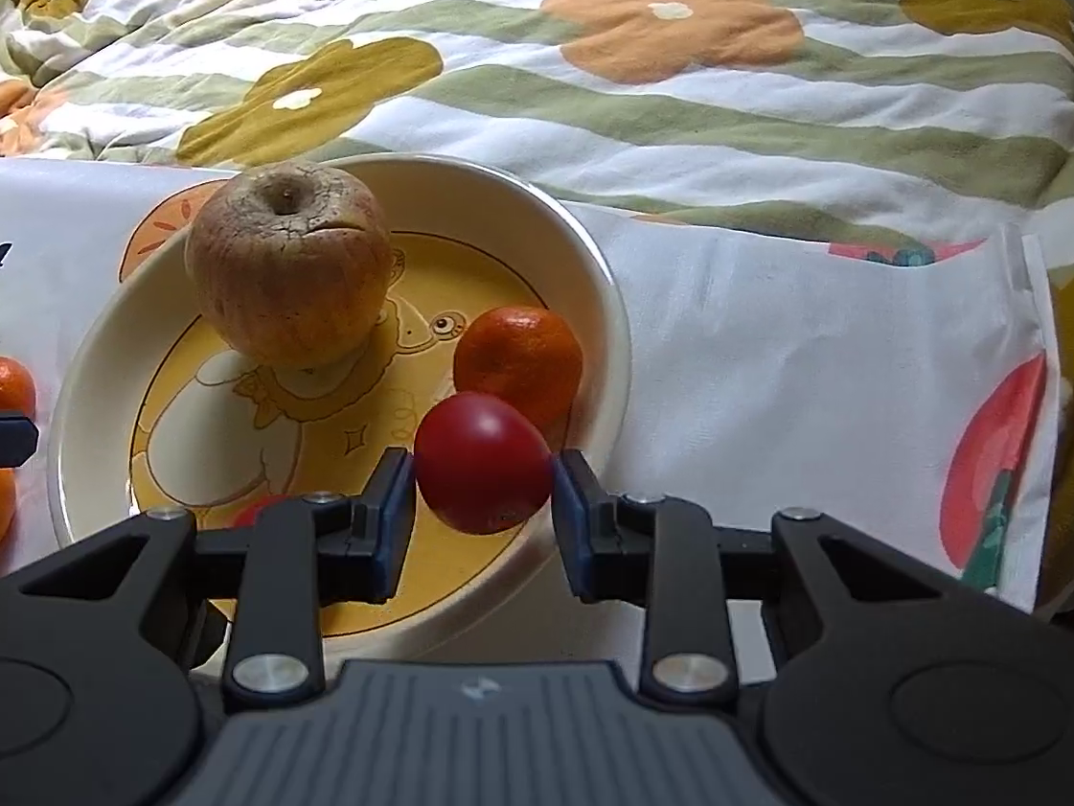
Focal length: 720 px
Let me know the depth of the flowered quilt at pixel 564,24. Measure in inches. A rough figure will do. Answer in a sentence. I'd estimate 28 inches.
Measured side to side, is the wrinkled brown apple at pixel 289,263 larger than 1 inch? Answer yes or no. Yes.
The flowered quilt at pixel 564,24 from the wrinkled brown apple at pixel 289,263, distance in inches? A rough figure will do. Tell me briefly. 24 inches or so.
